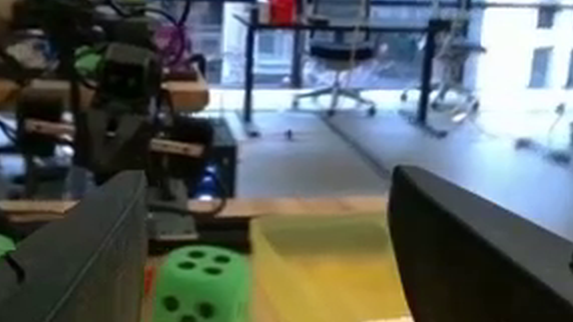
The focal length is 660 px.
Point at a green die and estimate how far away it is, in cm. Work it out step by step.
Pixel: (205, 275)
Edge pixels: (155, 305), (247, 305)
Size in pixels = 247 - 155 = 92 px
True size: about 8.2 cm
Depth = focal length * true size / size in pixels = 660 * 8.2 / 92 = 58.8 cm
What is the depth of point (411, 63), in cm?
478.8
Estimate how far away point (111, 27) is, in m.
0.67
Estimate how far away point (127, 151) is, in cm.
58.8
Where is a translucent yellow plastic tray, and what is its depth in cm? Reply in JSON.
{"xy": [325, 267], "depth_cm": 76.8}
